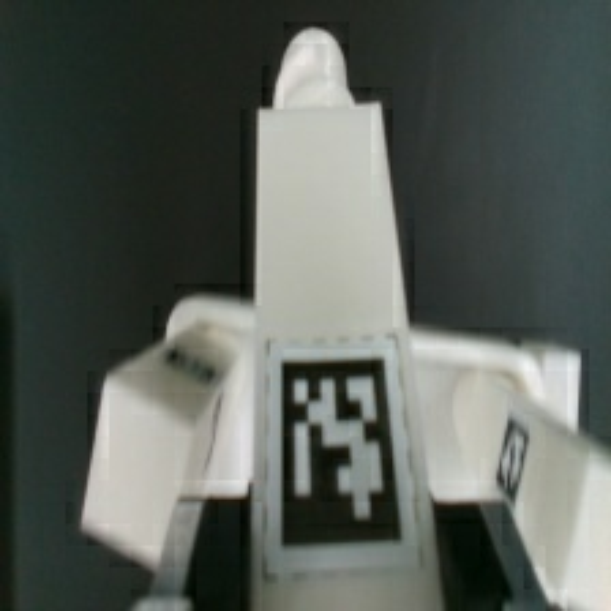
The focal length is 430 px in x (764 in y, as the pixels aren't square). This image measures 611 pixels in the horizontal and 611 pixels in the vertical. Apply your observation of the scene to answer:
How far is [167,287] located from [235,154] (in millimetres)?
64

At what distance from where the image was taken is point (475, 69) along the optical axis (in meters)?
0.27

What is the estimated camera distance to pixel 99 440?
0.14 meters

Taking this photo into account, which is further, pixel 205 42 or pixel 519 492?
pixel 205 42

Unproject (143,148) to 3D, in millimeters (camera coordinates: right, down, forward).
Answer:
(-104, -54, 270)

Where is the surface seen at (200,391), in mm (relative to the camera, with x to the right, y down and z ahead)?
(-43, 20, 171)

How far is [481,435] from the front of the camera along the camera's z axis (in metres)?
0.23

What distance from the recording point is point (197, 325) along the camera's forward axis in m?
0.24

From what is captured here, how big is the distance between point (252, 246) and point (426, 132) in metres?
0.12

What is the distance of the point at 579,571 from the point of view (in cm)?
14.9

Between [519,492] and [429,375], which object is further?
[429,375]

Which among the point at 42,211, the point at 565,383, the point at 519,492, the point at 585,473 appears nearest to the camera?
the point at 585,473

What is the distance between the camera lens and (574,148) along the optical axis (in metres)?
0.27

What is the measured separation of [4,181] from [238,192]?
14.9cm

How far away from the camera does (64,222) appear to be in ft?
0.90

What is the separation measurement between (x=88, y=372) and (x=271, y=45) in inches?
6.46

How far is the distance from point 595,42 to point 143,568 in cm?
33.9

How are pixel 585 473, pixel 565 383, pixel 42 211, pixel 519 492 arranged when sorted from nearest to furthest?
pixel 585 473 < pixel 519 492 < pixel 565 383 < pixel 42 211

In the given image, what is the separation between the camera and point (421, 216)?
0.879 ft

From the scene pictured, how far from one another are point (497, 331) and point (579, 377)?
0.179ft

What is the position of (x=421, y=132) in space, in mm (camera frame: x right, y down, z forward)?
(69, -59, 267)

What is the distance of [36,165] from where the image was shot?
0.27 meters
